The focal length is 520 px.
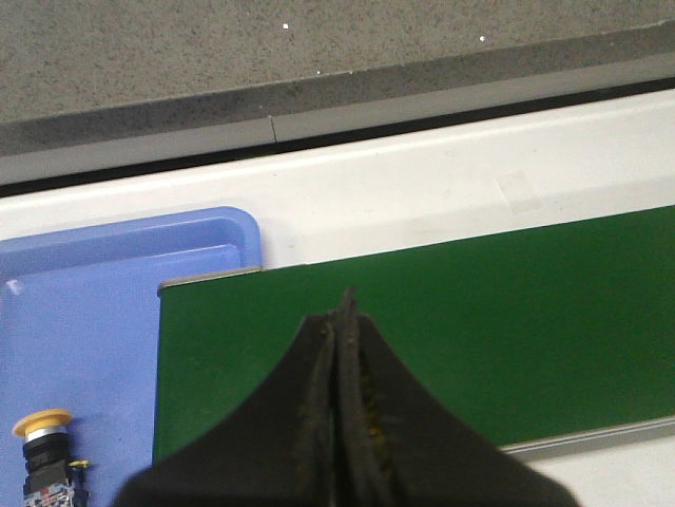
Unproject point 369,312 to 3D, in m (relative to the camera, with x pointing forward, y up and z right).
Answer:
(0.369, -0.058, 0.022)

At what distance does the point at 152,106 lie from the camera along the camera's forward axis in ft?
1.521

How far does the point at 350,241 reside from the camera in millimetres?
478

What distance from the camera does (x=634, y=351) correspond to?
343 mm

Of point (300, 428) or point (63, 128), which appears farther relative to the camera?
point (63, 128)

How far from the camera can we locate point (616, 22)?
1.596 feet

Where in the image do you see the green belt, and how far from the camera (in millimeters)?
[476,329], 358 millimeters

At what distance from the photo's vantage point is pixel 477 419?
32.6cm

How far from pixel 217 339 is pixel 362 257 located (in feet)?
0.394

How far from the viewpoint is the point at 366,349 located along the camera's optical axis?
0.099 metres

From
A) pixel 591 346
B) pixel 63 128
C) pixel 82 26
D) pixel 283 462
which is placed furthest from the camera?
pixel 82 26

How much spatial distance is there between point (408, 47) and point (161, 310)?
31.9cm

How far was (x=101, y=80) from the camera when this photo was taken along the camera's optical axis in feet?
1.567

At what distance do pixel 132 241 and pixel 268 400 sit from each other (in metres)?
0.423

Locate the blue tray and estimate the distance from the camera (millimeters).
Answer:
[94,350], 431 millimeters

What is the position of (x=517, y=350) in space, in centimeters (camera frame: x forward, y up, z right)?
(34.9, -8.0, 12.0)

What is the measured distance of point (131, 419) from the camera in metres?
0.399

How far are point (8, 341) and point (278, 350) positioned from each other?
0.822ft

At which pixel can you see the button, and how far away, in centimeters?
(43,455), 36.0 centimeters

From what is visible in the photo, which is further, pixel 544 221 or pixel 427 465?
pixel 544 221
